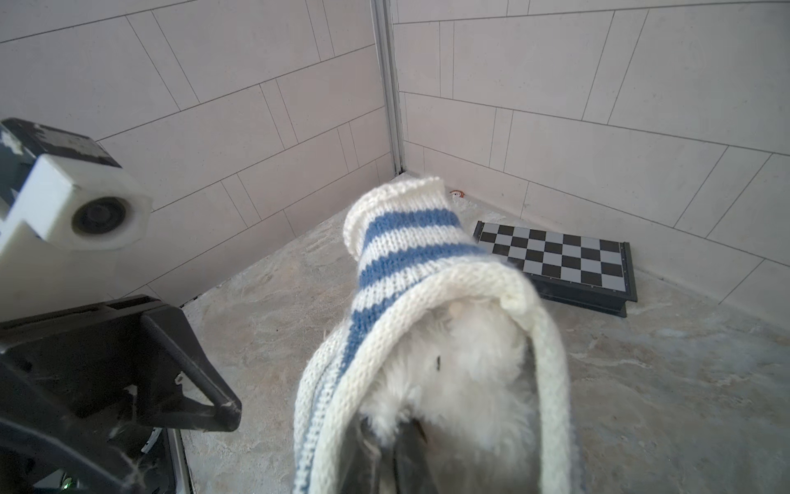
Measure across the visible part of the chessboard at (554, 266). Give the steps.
Real size: about 12.2 cm
Edges: (550, 299), (560, 233)
Apparent size = sqrt((560 - 550)^2 + (299 - 233)^2) = 67 px
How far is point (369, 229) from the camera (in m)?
0.112
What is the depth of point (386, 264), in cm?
9.8
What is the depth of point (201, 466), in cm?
38.4
